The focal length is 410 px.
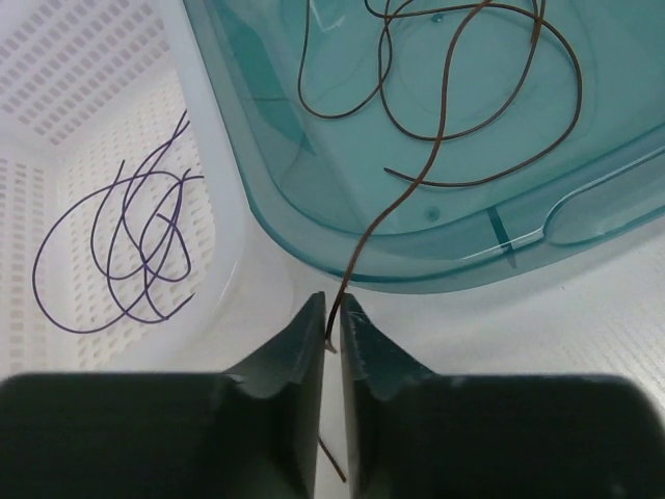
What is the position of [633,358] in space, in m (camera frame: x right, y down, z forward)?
(0.118, 0.040, 0.160)

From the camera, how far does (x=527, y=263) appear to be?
0.121 m

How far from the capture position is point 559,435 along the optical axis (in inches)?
1.18

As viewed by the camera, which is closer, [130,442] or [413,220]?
[130,442]

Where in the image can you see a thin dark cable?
[358, 244]

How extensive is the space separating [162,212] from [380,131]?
17.2 cm

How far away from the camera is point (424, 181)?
22.0cm

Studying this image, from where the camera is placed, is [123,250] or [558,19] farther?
[123,250]

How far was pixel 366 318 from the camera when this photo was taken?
4.65 inches

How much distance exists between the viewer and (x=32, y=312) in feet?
1.005

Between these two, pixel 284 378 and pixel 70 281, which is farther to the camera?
pixel 70 281

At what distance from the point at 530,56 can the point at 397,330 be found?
0.164 m

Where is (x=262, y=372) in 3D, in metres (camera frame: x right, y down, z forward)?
(-0.014, 0.022, 0.078)

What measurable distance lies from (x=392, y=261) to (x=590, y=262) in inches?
4.21

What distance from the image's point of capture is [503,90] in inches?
8.66

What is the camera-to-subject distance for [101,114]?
37.8 centimetres

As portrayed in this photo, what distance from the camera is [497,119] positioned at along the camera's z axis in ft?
0.709

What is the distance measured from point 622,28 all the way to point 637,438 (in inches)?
9.65
